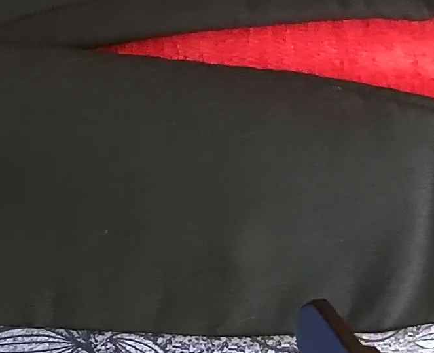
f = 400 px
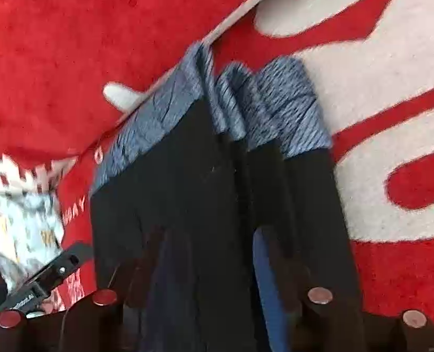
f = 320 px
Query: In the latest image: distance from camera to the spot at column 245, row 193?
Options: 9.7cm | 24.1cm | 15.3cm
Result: 15.3cm
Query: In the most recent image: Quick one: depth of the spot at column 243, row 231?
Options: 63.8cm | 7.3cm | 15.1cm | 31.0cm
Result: 15.1cm
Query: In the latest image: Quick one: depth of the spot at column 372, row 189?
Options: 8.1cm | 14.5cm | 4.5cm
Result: 14.5cm
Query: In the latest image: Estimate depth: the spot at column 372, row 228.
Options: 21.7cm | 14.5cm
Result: 14.5cm
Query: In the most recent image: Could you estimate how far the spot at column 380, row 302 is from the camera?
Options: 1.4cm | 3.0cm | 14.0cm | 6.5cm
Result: 14.0cm
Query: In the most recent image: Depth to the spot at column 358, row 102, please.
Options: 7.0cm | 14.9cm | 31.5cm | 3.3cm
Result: 14.9cm
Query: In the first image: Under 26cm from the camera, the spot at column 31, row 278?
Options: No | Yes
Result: Yes
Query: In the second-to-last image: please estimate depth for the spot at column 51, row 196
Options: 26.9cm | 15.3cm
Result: 15.3cm
